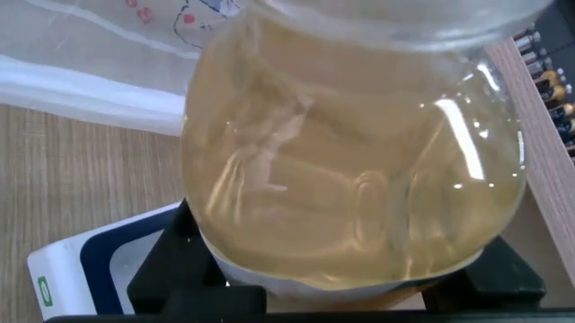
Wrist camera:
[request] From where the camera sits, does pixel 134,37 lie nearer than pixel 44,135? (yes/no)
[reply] No.
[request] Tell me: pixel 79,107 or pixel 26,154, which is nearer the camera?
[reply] Pixel 79,107 is closer.
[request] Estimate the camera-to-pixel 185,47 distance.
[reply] Depth: 12.7 inches.
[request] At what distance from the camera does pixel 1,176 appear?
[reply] It's about 7.7 inches away.
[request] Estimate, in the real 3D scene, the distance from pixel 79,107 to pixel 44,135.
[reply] I get 3.2 inches.
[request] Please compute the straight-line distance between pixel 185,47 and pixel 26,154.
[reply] Around 7.3 inches.
